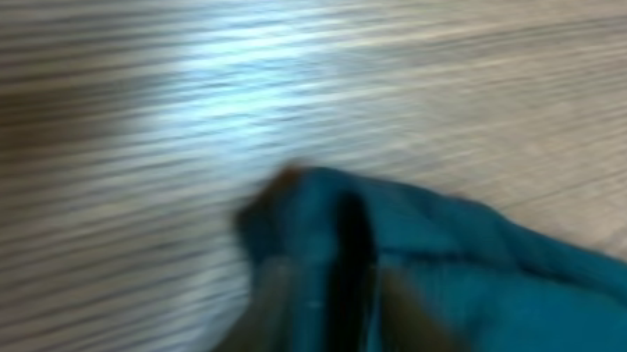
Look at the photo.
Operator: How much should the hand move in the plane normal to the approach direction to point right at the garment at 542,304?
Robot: 0.088 m to the right, 0.083 m down
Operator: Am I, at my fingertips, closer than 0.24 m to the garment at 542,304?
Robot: yes
